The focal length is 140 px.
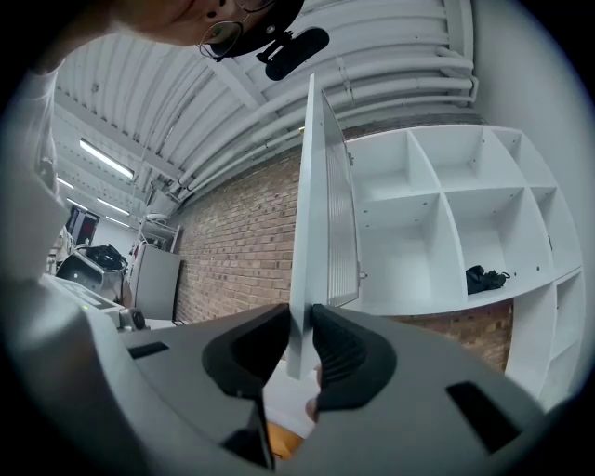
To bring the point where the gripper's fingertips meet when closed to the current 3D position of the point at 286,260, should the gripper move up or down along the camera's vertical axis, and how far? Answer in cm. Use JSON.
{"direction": "down", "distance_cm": 9.2}

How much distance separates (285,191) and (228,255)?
73.2 cm

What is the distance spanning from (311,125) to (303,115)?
109.2 cm

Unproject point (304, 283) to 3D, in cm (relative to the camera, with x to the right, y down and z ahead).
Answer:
(0.4, 3.7, 10.8)

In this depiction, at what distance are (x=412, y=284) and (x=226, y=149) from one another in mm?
2273

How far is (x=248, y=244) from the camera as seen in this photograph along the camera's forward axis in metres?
1.05

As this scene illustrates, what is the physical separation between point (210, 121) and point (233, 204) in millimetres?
1111

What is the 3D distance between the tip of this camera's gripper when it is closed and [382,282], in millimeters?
528

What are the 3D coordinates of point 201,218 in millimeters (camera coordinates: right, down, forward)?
(-1377, -266, 1718)

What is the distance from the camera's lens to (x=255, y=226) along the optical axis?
108.6 centimetres

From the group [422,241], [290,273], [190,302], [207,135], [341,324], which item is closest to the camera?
[341,324]

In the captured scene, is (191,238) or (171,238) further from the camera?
(171,238)

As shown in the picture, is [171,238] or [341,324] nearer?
[341,324]

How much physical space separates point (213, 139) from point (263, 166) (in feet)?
3.09

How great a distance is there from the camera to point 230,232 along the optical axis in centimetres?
123.0

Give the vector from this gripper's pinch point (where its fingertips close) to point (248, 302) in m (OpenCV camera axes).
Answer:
(-0.343, 0.395, 0.771)

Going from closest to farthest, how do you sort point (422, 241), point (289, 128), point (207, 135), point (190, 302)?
point (422, 241)
point (289, 128)
point (190, 302)
point (207, 135)

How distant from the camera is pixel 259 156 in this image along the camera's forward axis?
1.44 m

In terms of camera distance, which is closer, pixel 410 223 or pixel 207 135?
pixel 410 223

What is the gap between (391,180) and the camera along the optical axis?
0.61 metres

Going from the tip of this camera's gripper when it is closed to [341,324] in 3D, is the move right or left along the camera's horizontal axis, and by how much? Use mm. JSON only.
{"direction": "right", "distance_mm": 32}

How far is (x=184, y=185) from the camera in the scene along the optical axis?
5.728 feet

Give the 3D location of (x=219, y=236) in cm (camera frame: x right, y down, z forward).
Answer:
(-80.5, -0.4, 130.0)

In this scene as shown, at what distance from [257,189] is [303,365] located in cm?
134.3

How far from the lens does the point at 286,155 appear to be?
123.8cm

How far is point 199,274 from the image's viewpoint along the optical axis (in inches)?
50.88

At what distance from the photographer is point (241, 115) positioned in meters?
1.21
